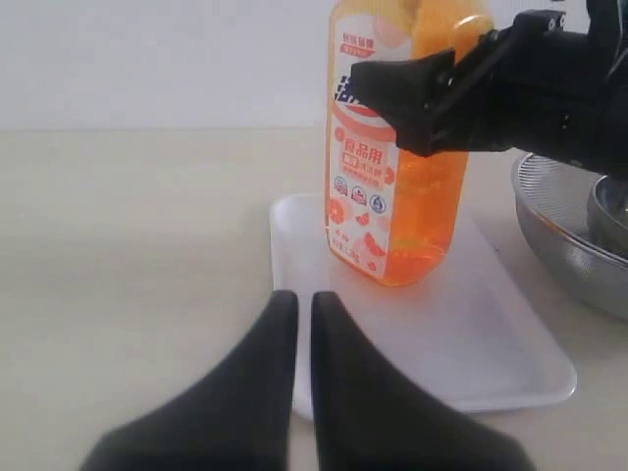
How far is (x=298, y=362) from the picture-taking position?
0.333 meters

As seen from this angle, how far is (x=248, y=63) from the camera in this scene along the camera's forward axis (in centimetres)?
61.8

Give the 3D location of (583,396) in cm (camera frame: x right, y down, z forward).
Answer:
(17.7, 11.9, 31.7)

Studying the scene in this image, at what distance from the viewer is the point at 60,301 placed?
0.384m

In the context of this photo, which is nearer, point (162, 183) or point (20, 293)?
point (20, 293)

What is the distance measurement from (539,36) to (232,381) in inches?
9.13

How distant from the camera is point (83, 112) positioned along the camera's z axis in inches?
25.37

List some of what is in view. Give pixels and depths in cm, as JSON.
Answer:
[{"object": "tray", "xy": [471, 334], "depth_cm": 35.9}, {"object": "strainer", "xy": [569, 246], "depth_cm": 34.2}, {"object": "bottle", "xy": [393, 196], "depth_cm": 32.0}]

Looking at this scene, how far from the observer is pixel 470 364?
13.22 inches

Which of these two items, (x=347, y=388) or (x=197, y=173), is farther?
(x=197, y=173)

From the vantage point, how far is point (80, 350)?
1.126ft

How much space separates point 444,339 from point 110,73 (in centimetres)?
51.4

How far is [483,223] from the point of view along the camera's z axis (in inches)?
18.90

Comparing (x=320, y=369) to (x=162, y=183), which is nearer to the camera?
(x=320, y=369)

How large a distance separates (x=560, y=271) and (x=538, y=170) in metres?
0.115

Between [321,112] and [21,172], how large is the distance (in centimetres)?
37.3

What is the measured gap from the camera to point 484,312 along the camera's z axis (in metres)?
0.376

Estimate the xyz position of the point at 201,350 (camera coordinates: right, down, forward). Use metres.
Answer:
(-0.078, 0.097, 0.344)
